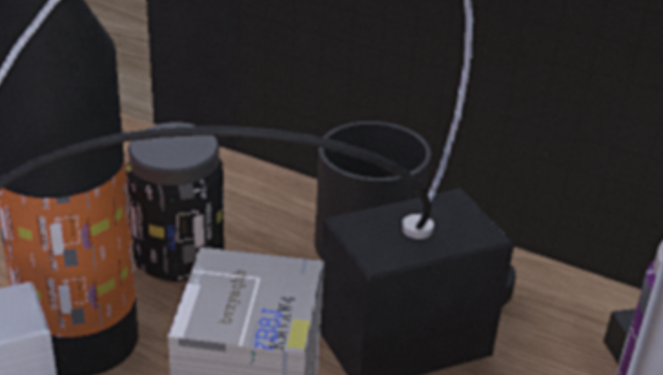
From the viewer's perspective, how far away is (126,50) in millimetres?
2704

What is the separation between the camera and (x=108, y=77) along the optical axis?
62.8 centimetres

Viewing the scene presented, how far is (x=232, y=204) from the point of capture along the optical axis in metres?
0.914

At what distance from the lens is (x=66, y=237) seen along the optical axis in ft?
2.163

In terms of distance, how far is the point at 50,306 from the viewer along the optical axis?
0.690m

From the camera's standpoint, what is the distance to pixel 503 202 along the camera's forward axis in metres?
1.234

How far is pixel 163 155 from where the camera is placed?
777 mm

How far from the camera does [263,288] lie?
535 mm
